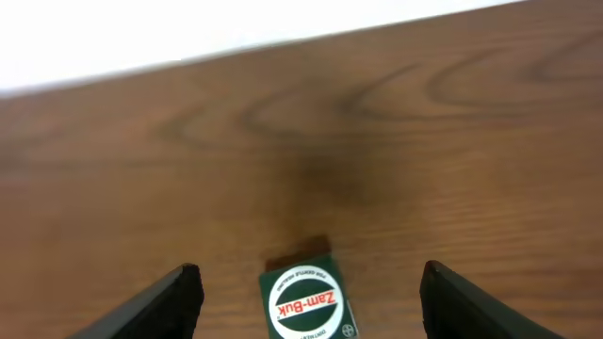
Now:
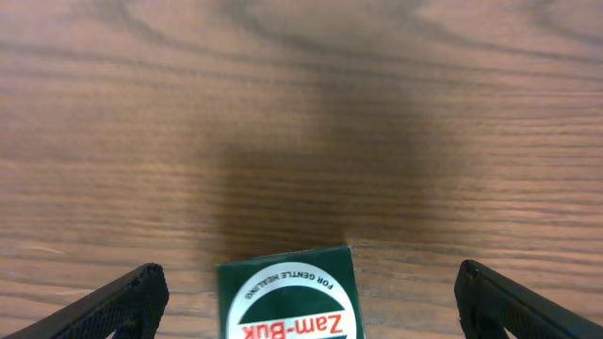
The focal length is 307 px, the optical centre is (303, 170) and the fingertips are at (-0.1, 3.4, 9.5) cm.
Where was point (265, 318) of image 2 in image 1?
[290, 300]
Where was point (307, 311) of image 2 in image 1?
[313, 292]
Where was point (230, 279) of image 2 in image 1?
[266, 281]
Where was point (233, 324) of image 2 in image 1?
[272, 306]
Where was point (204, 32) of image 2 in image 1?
[230, 137]
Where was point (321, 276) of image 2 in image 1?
[318, 271]
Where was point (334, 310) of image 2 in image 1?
[328, 289]
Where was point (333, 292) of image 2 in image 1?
[326, 279]
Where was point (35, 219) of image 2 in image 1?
[141, 268]
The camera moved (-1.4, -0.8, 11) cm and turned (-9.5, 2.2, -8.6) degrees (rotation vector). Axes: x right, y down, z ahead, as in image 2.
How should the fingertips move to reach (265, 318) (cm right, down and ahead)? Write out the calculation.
In image 1: (290, 300)
Lens distortion: small
Corrected for the turn = (290, 300) rotated by (9.5, -2.2, 8.6) degrees = (265, 240)
Parallax in y = 240 - 318 = -78 px
Pixels from centre = 240 - 170 = 70 px
Depth = (focal length × move down - pixels from centre × move ahead) / parallax = (307 × (-0.8) - 70 × 11) / (-78) = (-245.6 - 770) / (-78) = -1015.6 / (-78) = 13.0 cm
Right of the camera = (x - centre x) × depth / focal length = (265 - 303) × 13.0 / 307 = -1.6 cm
Down from the camera = (y - centre y) × depth / focal length = (318 - 170) × 13.0 / 307 = 6.3 cm
From the fingertips = (right, down, depth) - fingertips = (-1.6, 6.3, 13.0) - (-0.1, 3.4, 9.5) = (-1.5, 2.9, 3.5) cm
Would the fingertips close on that exact spot? no
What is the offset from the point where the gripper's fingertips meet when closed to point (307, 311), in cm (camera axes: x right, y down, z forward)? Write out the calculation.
In image 1: (313, 292)
Lens distortion: small
Corrected for the turn = (313, 292) rotated by (9.5, -2.2, 8.6) degrees = (287, 236)
Parallax in y = 236 - 311 = -75 px
Pixels from centre = 236 - 170 = 66 px
Depth = (focal length × move down - pixels from centre × move ahead) / parallax = (307 × (-0.8) - 66 × 11) / (-75) = (-245.6 - 726) / (-75) = -971.6 / (-75) = 13.0 cm
Right of the camera = (x - centre x) × depth / focal length = (307 - 303) × 13.0 / 307 = 0.2 cm
Down from the camera = (y - centre y) × depth / focal length = (311 - 170) × 13.0 / 307 = 6.0 cm
From the fingertips = (right, down, depth) - fingertips = (0.2, 6.0, 13.0) - (-0.1, 3.4, 9.5) = (0.3, 2.6, 3.5) cm
Would the fingertips close on that exact spot? no
